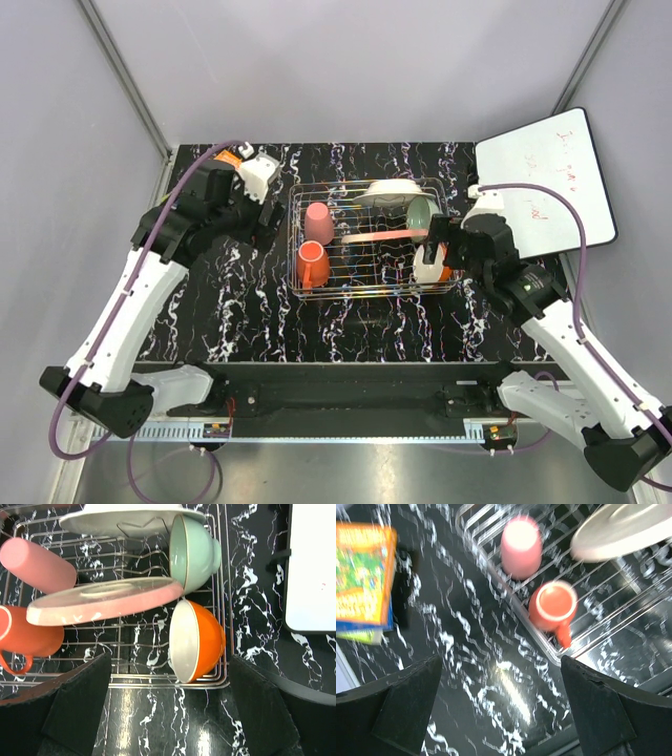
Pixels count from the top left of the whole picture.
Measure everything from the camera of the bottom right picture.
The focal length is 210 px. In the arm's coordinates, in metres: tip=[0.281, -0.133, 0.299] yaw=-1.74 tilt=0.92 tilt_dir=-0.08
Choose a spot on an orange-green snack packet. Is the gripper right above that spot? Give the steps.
Orange-green snack packet: pixel (362, 572)
Where the gripper would land: (519, 647)
Offset right in the image ~ -0.320 m
Offset up in the image ~ 0.153 m
Image right, in the arm's axes = (cos(yaw), sin(yaw)) = (cos(-1.74), sin(-1.74)) = (-0.168, -0.986)
Image up, in the arm's axes = (-sin(yaw), cos(yaw)) = (0.986, -0.168)
Move = offset right * image right + offset up * image up = -0.320 * (-0.168, -0.986) + 0.153 * (0.986, -0.168) = (0.205, 0.290) m
Goal = tip + move = (0.281, -0.133) + (0.205, 0.290) = (0.486, 0.157) m
Distance to move = sqrt(0.205**2 + 0.290**2) = 0.355 m
Lined up (within 0.02 m)? 0.355 >= 0.02, so no
